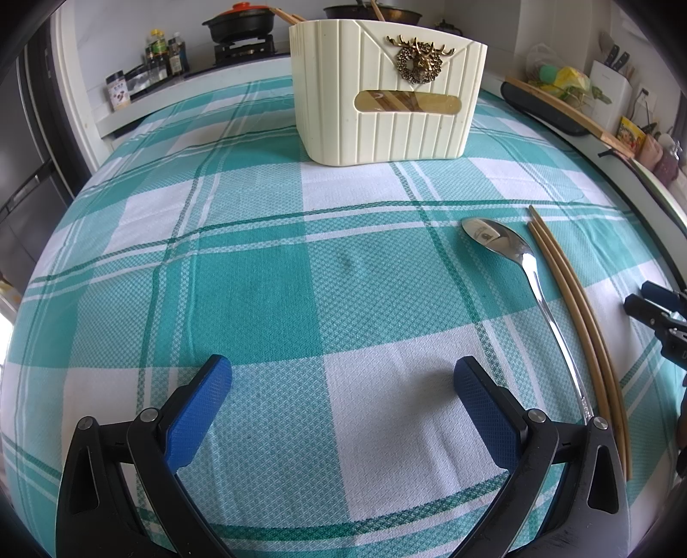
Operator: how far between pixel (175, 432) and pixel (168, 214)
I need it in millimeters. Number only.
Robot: 181
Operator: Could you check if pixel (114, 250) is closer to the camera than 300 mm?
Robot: Yes
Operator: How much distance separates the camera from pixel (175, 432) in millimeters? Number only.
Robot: 60
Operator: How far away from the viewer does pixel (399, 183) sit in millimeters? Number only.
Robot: 193
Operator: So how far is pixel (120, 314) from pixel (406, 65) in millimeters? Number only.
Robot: 258
